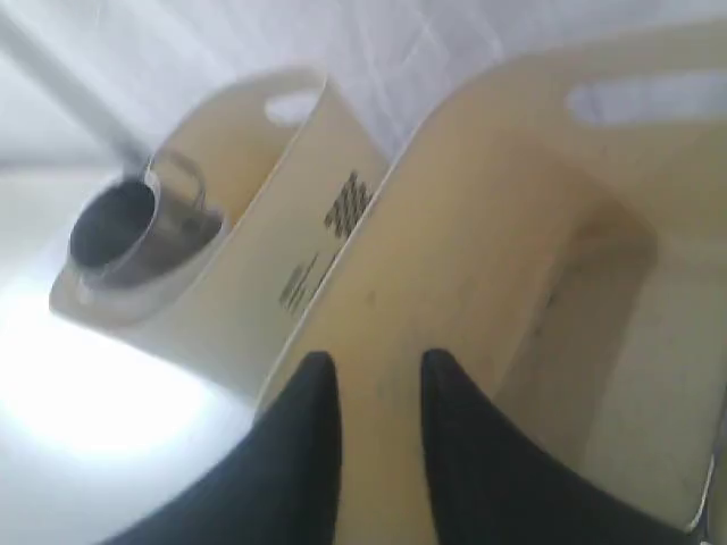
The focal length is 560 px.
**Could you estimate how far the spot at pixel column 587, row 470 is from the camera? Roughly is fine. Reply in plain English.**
In this image, the depth of the spot at pixel column 587, row 470 is roughly 269 millimeters.

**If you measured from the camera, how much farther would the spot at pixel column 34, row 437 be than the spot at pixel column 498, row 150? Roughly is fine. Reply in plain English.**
The depth offset of the spot at pixel column 34, row 437 relative to the spot at pixel column 498, row 150 is 230 millimeters.

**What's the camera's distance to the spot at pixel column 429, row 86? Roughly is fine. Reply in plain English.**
Seen from the camera, the spot at pixel column 429, row 86 lies at a depth of 441 millimeters.

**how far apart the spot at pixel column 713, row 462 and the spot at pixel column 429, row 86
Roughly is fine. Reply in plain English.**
A straight line from the spot at pixel column 713, row 462 to the spot at pixel column 429, row 86 would be 311 millimeters long.

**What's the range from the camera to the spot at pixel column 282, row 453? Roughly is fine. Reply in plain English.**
Looking through the camera, the spot at pixel column 282, row 453 is about 91 millimeters away.

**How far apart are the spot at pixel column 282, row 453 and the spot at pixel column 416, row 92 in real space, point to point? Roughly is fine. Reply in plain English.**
Taking depth into account, the spot at pixel column 282, row 453 and the spot at pixel column 416, row 92 are 399 millimeters apart.

